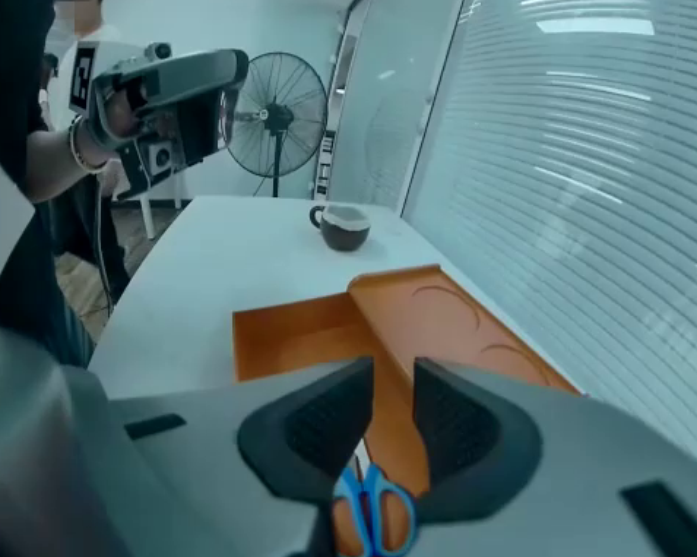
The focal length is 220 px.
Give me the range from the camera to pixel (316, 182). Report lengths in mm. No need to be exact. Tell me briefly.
Along the camera's viewing axis, pixel (316, 182) is 2274 mm out.

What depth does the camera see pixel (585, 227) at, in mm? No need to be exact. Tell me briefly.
Along the camera's viewing axis, pixel (585, 227) is 215 mm out.

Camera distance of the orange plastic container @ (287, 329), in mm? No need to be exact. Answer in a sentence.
Along the camera's viewing axis, the orange plastic container @ (287, 329) is 236 mm out.

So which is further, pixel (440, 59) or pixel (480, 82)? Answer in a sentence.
Checking pixel (440, 59) against pixel (480, 82), the farther from the camera turns out to be pixel (440, 59).

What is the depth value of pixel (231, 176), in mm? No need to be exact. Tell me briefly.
The camera is separated from pixel (231, 176) by 2035 mm.

